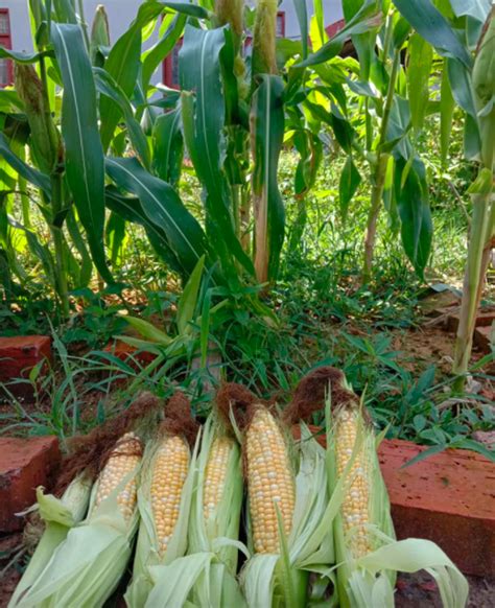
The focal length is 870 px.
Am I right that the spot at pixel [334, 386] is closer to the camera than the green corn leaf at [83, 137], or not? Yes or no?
yes

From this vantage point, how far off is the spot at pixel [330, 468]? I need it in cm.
120.8 cm from the camera.

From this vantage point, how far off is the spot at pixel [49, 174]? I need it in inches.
Estimated at 74.8 in.

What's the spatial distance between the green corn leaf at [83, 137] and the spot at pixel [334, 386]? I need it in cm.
About 67.8 cm, straight-line.

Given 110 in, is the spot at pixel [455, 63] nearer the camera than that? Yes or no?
yes

